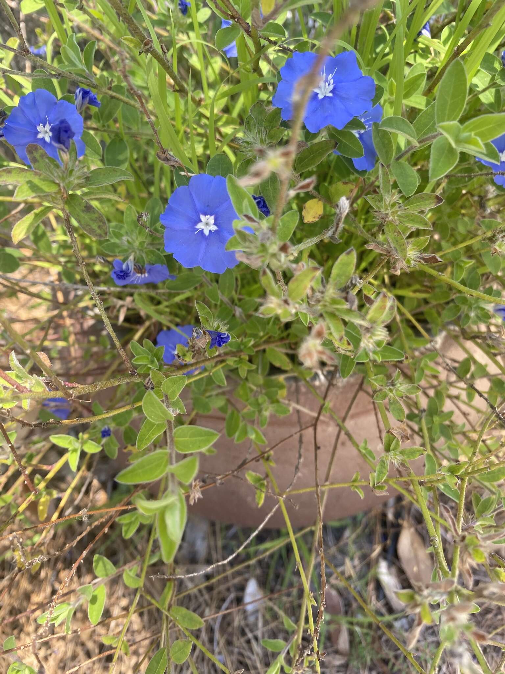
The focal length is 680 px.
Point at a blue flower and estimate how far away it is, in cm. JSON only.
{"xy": [328, 91], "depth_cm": 21.0}
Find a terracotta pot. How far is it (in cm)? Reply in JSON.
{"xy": [286, 455], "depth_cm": 28.5}
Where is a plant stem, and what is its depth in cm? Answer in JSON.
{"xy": [94, 295], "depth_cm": 18.3}
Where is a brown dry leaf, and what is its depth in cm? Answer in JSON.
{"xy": [414, 556], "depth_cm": 37.1}
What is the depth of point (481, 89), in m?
0.225
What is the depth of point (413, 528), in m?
0.381
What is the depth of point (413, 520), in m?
0.384
